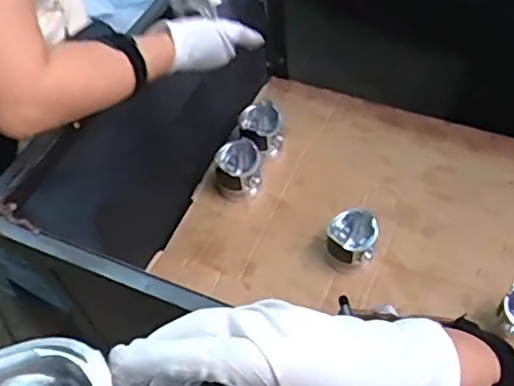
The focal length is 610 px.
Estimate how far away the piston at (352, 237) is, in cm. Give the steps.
Opposite edges: (353, 208), (353, 266)
Actual size ≈ 9.7 cm
Apparent size = 266 − 208 = 58 px
Distance from the camera = focal length × actual size / apparent size = 610 × 9.7 / 58 = 102.0 cm
